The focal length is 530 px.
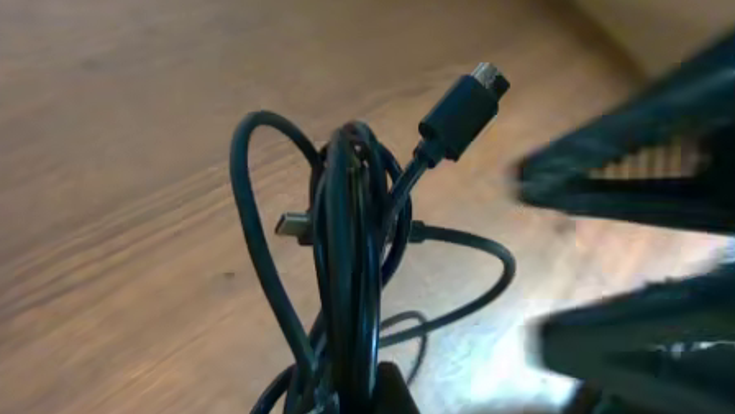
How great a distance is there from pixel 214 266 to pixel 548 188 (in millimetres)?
283

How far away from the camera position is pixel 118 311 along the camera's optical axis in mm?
345

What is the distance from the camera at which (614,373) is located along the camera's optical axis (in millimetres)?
117

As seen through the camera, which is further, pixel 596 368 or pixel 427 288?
pixel 427 288

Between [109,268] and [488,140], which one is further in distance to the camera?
[488,140]

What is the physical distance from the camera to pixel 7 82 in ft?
1.267

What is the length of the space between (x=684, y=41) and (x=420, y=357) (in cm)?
65.4

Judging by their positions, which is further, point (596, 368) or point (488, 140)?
point (488, 140)

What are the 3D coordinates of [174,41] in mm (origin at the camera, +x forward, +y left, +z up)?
(469, 171, 146)

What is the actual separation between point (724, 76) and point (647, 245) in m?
0.537

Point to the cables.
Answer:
(353, 252)

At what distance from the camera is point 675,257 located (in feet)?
2.056

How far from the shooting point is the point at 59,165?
375 millimetres

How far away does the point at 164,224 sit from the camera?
0.386 meters

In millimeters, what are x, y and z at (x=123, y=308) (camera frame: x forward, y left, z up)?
(347, 159, -66)

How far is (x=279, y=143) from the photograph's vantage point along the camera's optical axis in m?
0.464

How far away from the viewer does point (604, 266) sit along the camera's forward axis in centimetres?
56.6

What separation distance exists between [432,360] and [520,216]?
7.75 inches
